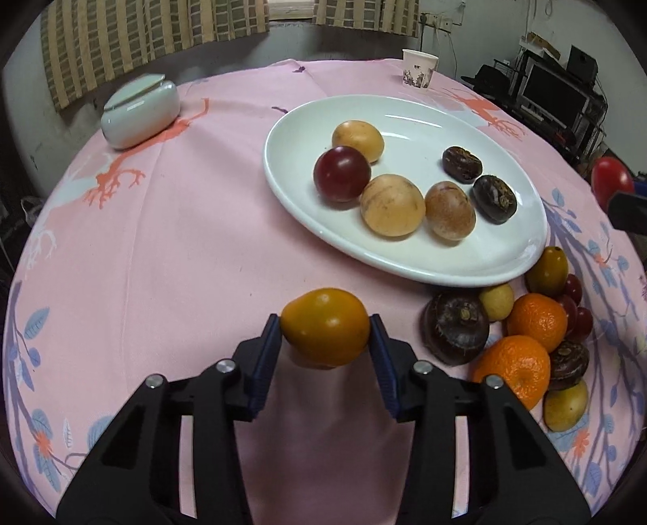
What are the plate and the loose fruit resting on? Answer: A table with a patterned pink tablecloth
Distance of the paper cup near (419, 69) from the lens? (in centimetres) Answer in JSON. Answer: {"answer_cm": 34.7}
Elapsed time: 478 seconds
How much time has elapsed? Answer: 478 seconds
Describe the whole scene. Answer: A black gripper is at a yellow-orange fruit on a table covered with a pink patterned cloth. Behind it is a white oval plate holding several small round fruits, with more fruit piled to the right. A pale lidded pot and a patterned cup stand near the far edge of the table, and there is a monitor in the background.
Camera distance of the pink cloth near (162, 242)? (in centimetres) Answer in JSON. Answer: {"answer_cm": 15.8}
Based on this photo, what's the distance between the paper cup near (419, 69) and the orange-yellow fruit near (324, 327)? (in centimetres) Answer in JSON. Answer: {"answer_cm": 49.4}
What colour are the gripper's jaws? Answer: Black
